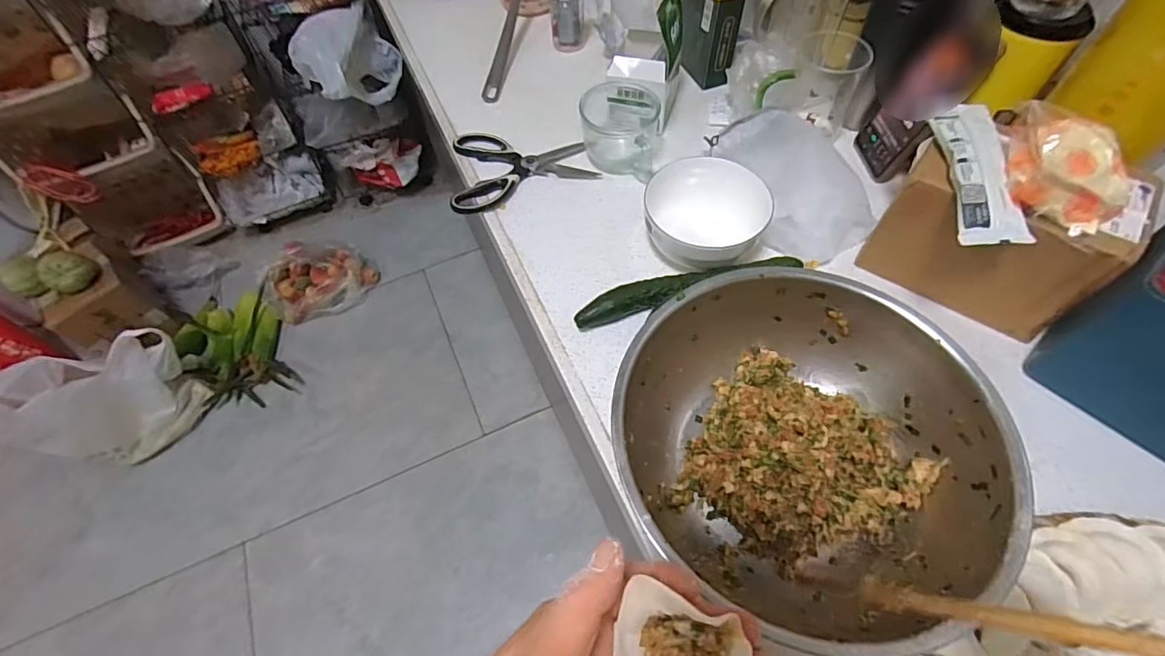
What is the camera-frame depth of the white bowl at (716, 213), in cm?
54.5
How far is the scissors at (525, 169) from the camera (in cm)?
64.1
